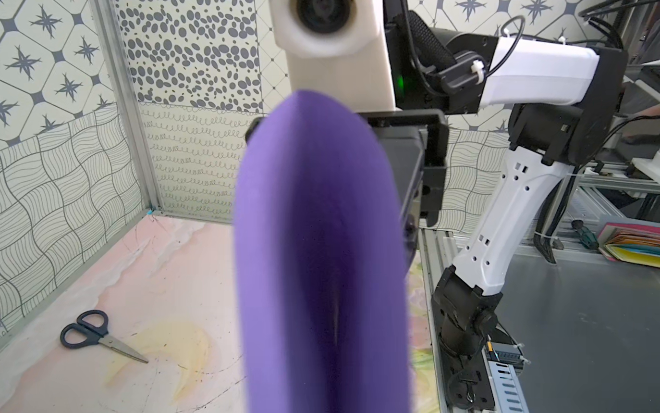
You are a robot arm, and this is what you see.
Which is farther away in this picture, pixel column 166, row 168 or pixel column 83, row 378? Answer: Pixel column 166, row 168.
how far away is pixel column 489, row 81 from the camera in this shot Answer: 27.7 cm.
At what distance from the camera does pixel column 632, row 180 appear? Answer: 103.7 cm.
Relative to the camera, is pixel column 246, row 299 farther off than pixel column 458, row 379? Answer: No.
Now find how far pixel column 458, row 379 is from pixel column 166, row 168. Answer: 82.0 cm.
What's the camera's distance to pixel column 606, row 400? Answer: 50.6 cm.
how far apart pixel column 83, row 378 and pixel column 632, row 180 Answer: 150.1 cm.
